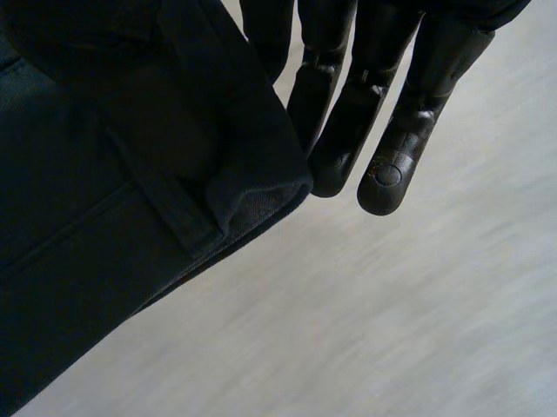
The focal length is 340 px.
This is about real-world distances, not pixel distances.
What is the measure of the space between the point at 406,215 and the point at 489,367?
22.5 cm

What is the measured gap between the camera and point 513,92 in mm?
422

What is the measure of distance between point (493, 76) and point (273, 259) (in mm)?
359

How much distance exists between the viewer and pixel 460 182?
17.02 inches

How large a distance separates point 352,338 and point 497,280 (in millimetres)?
200

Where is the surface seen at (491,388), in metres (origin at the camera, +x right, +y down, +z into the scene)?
(0.279, 0.237, 0.438)

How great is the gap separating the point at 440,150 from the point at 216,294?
34.5cm

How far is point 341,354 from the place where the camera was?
0.449 m

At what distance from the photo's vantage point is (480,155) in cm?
42.9

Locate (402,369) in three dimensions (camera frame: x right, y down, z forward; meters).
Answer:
(0.166, 0.215, 0.445)

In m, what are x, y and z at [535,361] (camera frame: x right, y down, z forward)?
(0.332, 0.200, 0.433)

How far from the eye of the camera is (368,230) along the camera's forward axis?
0.441 meters

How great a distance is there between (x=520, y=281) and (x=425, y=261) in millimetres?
121

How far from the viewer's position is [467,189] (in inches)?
17.02

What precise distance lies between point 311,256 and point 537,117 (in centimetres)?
33.1

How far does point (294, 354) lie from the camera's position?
45.3 cm

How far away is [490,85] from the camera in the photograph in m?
0.424

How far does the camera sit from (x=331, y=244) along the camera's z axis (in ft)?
1.457
